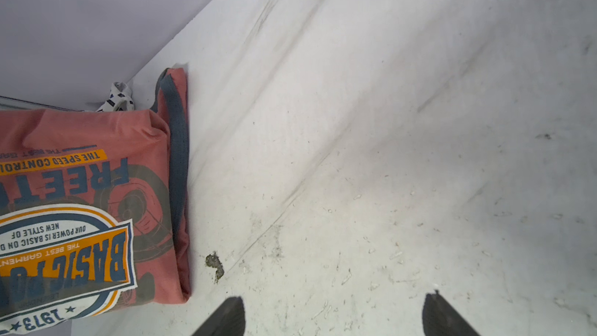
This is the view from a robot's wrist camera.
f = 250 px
- the marble lateral side: right
- axial distance tip to the marble: 7.8 cm
